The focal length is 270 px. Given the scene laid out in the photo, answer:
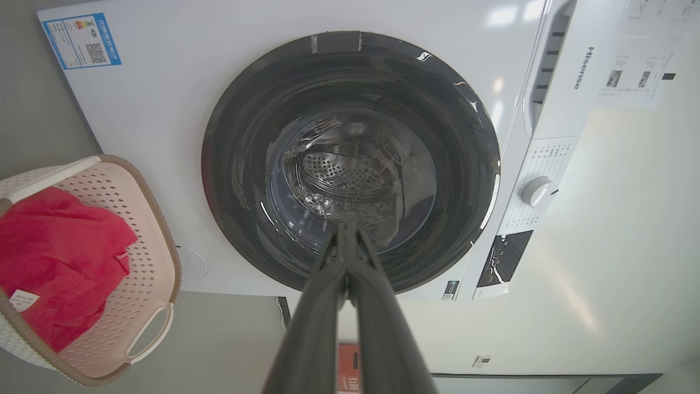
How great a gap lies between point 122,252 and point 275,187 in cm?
28.1

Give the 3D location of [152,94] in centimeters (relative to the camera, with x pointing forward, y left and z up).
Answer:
(39.7, 30.1, 14.6)

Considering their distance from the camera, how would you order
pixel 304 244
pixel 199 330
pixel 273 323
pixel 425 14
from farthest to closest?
1. pixel 273 323
2. pixel 199 330
3. pixel 304 244
4. pixel 425 14

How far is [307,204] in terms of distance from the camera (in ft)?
1.723

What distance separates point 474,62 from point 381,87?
128 millimetres

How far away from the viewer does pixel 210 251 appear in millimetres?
570

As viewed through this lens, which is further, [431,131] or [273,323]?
[273,323]

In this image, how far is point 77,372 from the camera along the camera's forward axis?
0.324 metres

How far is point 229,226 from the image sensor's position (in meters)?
0.479

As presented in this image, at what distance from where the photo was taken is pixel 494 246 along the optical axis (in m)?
0.546

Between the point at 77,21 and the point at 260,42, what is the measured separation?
26.9cm

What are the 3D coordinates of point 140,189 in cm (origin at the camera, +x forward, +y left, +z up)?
(40.9, 32.9, -0.1)

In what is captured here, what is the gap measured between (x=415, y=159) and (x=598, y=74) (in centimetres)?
28.7

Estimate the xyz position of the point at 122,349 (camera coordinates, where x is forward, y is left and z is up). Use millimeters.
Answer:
(390, 351, -250)

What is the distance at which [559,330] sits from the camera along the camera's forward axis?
42.13 inches

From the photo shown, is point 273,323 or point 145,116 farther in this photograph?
point 273,323

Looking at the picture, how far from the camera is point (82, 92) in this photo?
1.313 ft

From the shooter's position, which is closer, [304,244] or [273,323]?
[304,244]

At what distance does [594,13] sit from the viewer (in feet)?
1.056

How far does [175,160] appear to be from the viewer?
1.492ft

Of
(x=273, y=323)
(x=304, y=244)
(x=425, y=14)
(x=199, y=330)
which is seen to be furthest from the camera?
(x=273, y=323)

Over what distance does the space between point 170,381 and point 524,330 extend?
1282 millimetres

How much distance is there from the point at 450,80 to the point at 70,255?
55.9 centimetres
